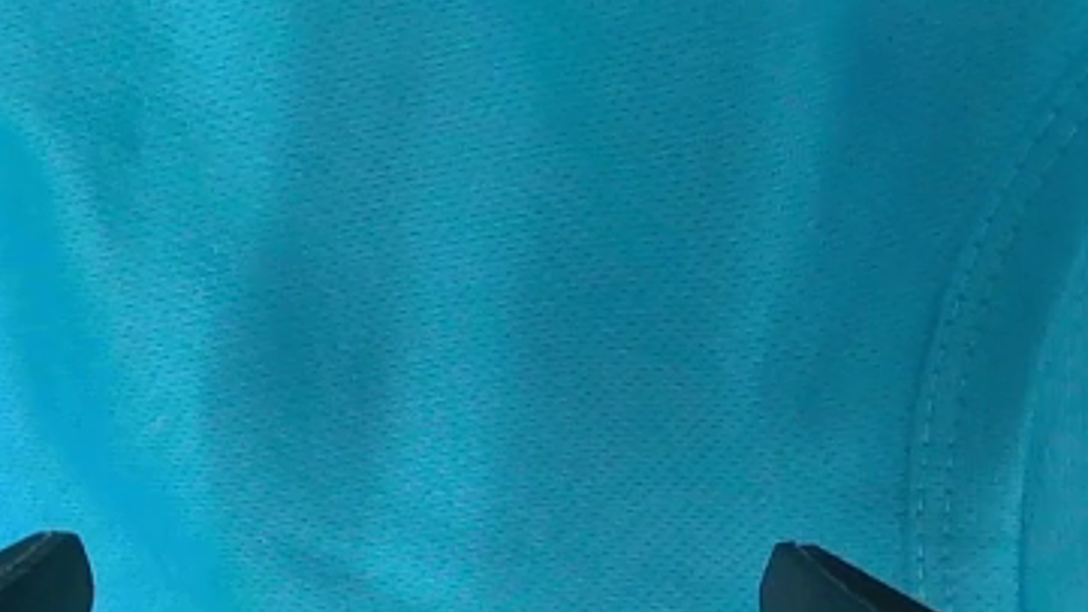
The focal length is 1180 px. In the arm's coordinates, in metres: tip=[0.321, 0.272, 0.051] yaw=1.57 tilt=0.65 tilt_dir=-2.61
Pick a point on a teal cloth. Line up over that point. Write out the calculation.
Teal cloth: at (396, 176)
Spot straight below the gripper: (500, 486)
Offset right in the image ≈ -0.016 m
Offset up in the image ≈ 0.046 m
Image right, in the arm's axes = (cos(yaw), sin(yaw)) = (cos(1.57), sin(1.57)) = (0.001, 1.000)
Image up, in the arm's axes = (-sin(yaw), cos(yaw)) = (-1.000, 0.001)
Move = offset right × image right + offset up × image up = -0.016 × (0.001, 1.000) + 0.046 × (-1.000, 0.001) = (-0.046, -0.016) m
Goal = tip + move = (0.321, 0.272) + (-0.046, -0.016) = (0.275, 0.256) m
Length of the move = √((-0.046)² + (-0.016)²) = 0.049 m
Lined up before the move (within 0.02 m)? 0.049 ≥ 0.02, so no
